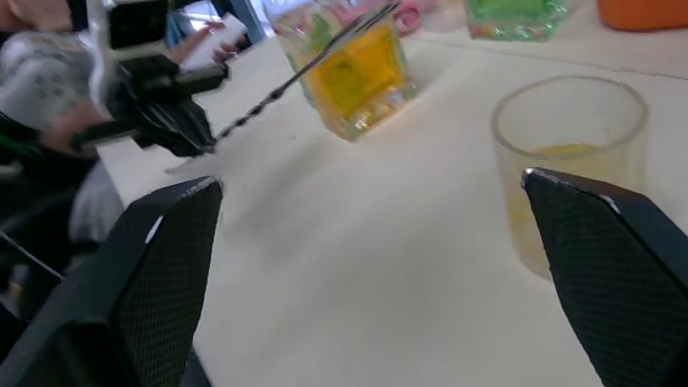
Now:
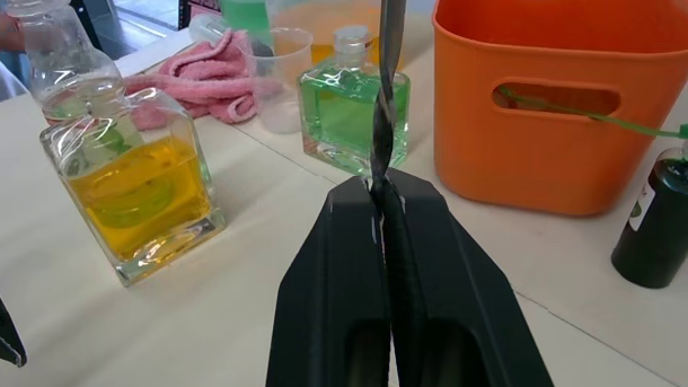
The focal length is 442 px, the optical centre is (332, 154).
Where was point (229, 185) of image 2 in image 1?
[412, 74]
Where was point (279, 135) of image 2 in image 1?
[445, 33]
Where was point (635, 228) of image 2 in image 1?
out of view
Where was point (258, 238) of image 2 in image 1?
[447, 99]
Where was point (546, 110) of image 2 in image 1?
out of view
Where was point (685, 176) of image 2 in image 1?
out of view
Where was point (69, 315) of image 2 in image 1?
[317, 166]
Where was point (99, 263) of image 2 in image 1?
[327, 137]
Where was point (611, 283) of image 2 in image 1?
out of view
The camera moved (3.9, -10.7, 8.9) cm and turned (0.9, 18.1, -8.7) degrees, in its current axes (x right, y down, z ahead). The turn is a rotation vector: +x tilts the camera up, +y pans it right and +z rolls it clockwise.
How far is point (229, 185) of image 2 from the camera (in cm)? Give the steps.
In image 1: (412, 74)
Lens distortion: small
Corrected for the turn = (412, 74) rotated by (-0.9, -18.1, 8.7) degrees = (282, 84)
Shift in y = 84 − 185 = -101 px
Pixels from centre = 84 − 154 = -70 px
Depth = (focal length × move down − pixels from centre × move ahead) ÷ shift = (442 × (-10.7) − (-70) × 8.9) ÷ (-101) = (-4729.4 − (-623)) ÷ (-101) = -4106.4 ÷ (-101) = 40.7 cm
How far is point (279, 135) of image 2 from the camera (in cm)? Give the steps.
In image 1: (445, 33)
Lens distortion: small
Corrected for the turn = (445, 33) rotated by (-0.9, -18.1, 8.7) degrees = (319, 52)
Shift in y = 52 − 135 = -83 px
Pixels from centre = 52 − 154 = -102 px
Depth = (focal length × move down − pixels from centre × move ahead) ÷ shift = (442 × (-10.7) − (-102) × 8.9) ÷ (-83) = (-4729.4 − (-907.8)) ÷ (-83) = -3821.6 ÷ (-83) = 46.0 cm
